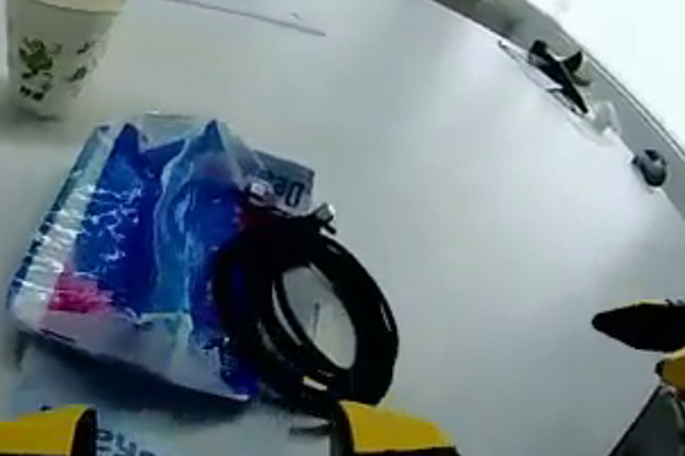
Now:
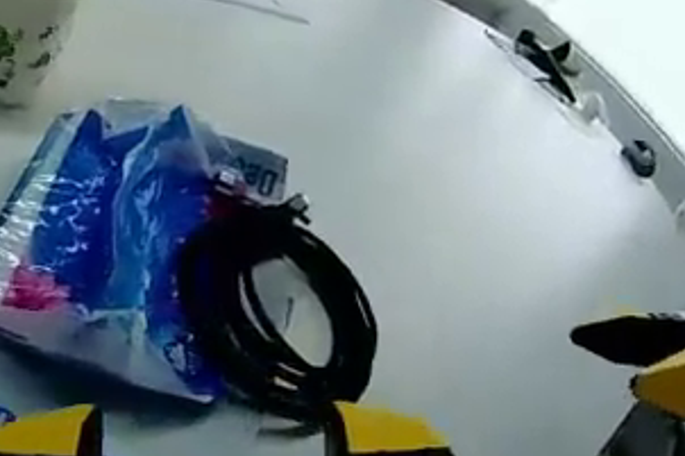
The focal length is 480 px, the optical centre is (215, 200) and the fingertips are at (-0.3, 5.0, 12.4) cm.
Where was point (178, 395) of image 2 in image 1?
[216, 394]
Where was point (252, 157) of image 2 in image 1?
[280, 170]
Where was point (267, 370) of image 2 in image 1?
[298, 371]
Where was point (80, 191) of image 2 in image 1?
[119, 202]
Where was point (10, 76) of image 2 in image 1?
[46, 88]
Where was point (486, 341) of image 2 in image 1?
[498, 347]
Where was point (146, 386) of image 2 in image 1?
[187, 386]
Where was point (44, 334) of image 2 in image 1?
[92, 337]
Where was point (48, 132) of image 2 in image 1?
[87, 144]
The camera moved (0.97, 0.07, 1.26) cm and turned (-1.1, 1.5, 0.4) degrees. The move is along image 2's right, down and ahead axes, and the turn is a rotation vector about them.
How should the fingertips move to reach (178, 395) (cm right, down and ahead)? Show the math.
In image 1: (216, 394)
Lens distortion: too large to triangulate
Estimated depth ≈ 16.2 cm
Right of the camera ≈ -1.3 cm
Down from the camera ≈ 7.0 cm
Offset = (right, down, depth) - fingertips = (-1.3, 7.0, 16.2) - (-0.3, 5.0, 12.4) = (-1.0, 2.0, 3.8) cm
Between the fingers? no
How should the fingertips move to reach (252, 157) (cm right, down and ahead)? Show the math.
In image 1: (280, 170)
Lens distortion: small
With the camera's turn undone = (280, 170) rotated by (1.1, -1.5, -0.4) degrees = (267, 160)
Disparity in x = 267 - 252 = 15 px
Pixels from centre = 267 - 215 = 52 px
Depth = (focal length · move right - pixels from centre · move ahead) / disparity = (480 · 0.97 - 52 · 1.26) / 15 = (465.6 - 65.52) / 15 = 400.08 / 15 = 26.7 cm
Right of the camera = (x - centre x) · depth / focal length = (252 - 215) · 26.7 / 480 = 2.1 cm
Down from the camera = (y - centre y) · depth / focal length = (157 - 200) · 26.7 / 480 = -2.4 cm
Offset = (right, down, depth) - fingertips = (2.1, -2.4, 26.7) - (-0.3, 5.0, 12.4) = (2.4, -7.4, 14.3) cm
Between the fingers? no
